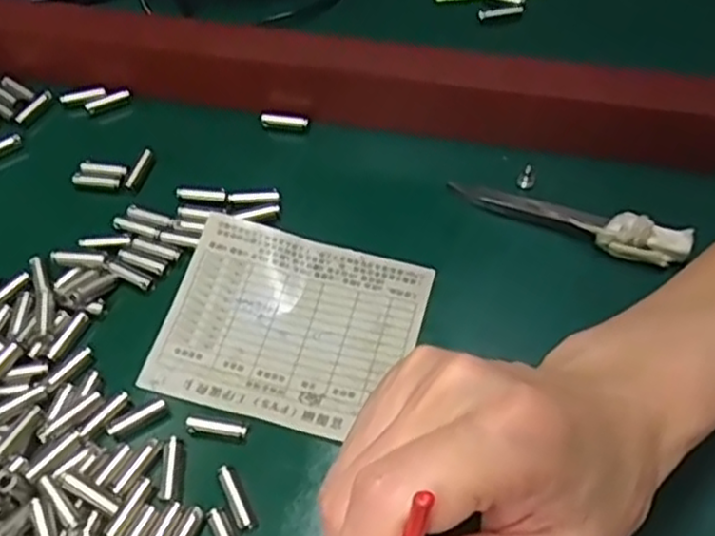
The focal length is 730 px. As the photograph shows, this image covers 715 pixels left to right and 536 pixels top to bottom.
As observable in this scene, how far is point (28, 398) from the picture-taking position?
29.3 centimetres

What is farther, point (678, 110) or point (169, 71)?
point (169, 71)

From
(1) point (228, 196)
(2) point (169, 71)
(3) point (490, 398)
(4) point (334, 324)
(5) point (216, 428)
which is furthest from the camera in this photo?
(2) point (169, 71)

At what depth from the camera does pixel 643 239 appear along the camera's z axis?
0.321 metres

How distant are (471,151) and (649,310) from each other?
0.498ft

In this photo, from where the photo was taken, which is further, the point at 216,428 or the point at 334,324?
the point at 334,324

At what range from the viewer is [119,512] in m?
0.271

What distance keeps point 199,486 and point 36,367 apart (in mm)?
89

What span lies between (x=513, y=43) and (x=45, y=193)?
0.885ft

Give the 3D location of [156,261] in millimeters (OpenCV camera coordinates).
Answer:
(-93, -3, 334)

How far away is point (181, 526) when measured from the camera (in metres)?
0.269

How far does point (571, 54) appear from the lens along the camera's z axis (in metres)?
0.578

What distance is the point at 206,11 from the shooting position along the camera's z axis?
16.82 inches

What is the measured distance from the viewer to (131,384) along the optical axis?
1.002 ft

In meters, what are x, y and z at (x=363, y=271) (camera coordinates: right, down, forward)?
(0.003, 0.002, 0.332)

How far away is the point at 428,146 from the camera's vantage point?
1.249 feet

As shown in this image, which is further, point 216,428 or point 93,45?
point 93,45

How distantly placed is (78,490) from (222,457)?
0.055 meters

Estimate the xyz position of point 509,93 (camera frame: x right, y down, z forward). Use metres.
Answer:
(0.070, -0.080, 0.341)

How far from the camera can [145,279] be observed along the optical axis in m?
0.330

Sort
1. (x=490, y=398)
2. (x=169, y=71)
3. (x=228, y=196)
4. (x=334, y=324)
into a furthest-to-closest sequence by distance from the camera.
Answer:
(x=169, y=71), (x=228, y=196), (x=334, y=324), (x=490, y=398)

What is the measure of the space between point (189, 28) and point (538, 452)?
297 mm

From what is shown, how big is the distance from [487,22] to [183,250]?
21.8cm
